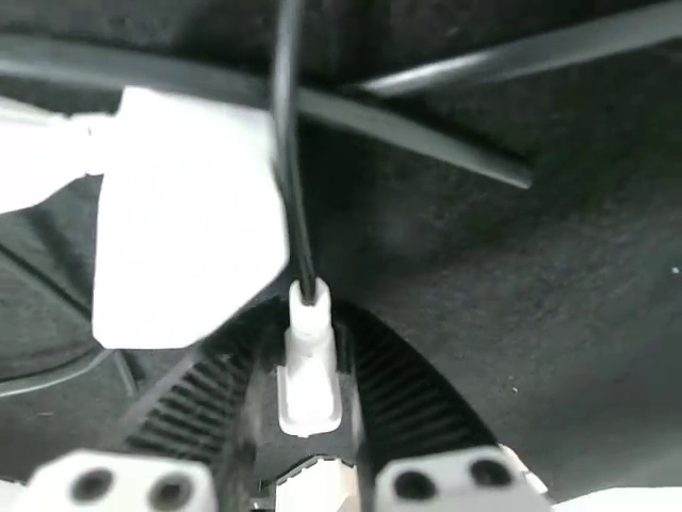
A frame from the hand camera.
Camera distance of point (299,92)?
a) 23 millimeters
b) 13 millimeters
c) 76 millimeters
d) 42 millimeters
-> c) 76 millimeters
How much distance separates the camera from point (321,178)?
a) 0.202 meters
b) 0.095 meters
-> b) 0.095 meters
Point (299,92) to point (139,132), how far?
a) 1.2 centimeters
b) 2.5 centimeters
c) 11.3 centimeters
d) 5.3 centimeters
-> b) 2.5 centimeters
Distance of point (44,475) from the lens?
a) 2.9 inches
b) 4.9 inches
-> a) 2.9 inches
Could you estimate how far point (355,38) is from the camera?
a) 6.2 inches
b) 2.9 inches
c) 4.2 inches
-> b) 2.9 inches
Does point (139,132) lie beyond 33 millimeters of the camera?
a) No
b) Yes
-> b) Yes
